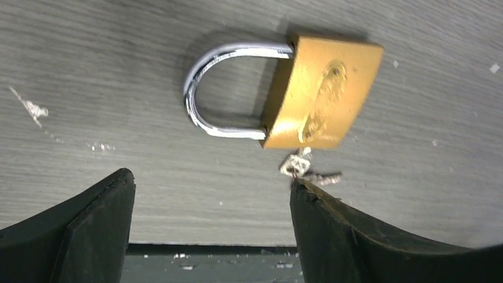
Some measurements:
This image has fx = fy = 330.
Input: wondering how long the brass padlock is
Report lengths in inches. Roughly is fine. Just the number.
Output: 4
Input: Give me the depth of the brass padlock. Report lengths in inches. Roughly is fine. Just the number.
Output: 6
